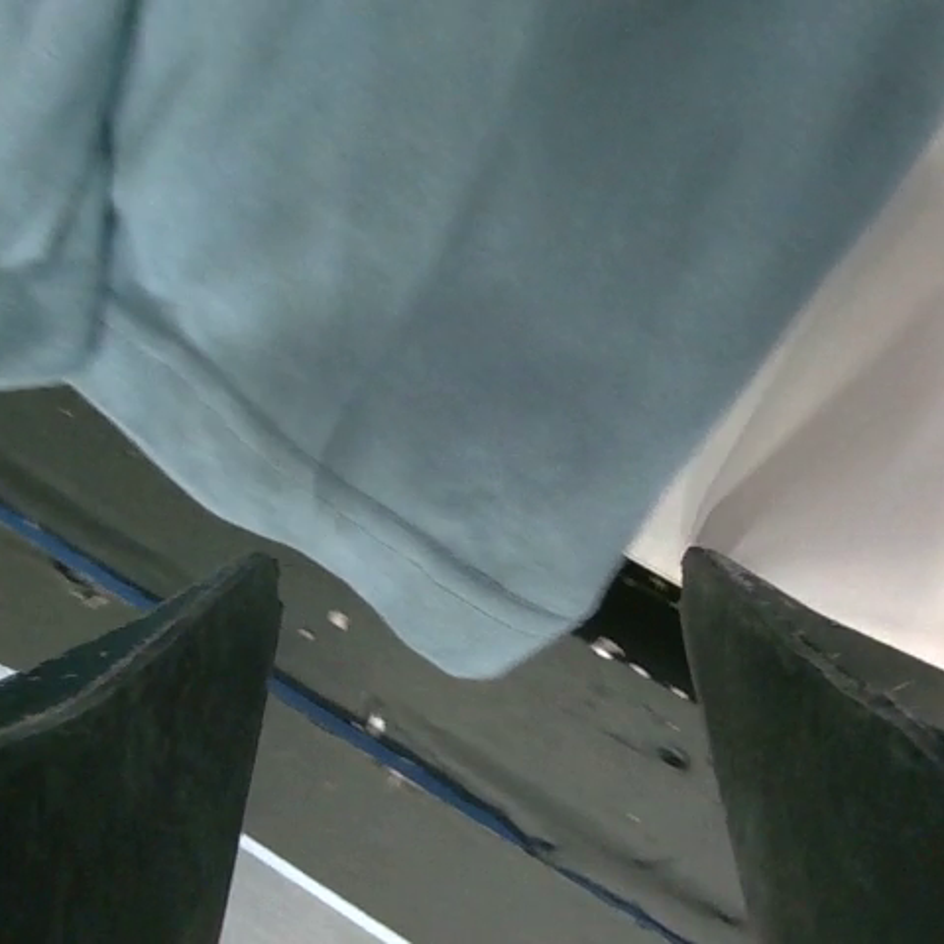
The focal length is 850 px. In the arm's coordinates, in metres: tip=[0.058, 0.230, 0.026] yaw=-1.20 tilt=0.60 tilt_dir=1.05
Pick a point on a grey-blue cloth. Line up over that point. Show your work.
Grey-blue cloth: pixel (410, 246)
Going straight down, the gripper lands at: (482, 570)
Offset right in the image ≈ -0.018 m
Offset up in the image ≈ 0.052 m
Image right, in the arm's axes = (cos(yaw), sin(yaw)) = (cos(-1.20), sin(-1.20)) = (0.362, -0.932)
Image up, in the arm's axes = (-sin(yaw), cos(yaw)) = (0.932, 0.362)
Move = offset right × image right + offset up × image up = -0.018 × (0.362, -0.932) + 0.052 × (0.932, 0.362) = (0.042, 0.036) m
Goal = tip + move = (0.058, 0.230) + (0.042, 0.036) = (0.100, 0.266) m
Length of the move = √(0.042² + 0.036²) = 0.055 m
Already lined up (within 0.02 m)? 0.055 ≥ 0.02, so no
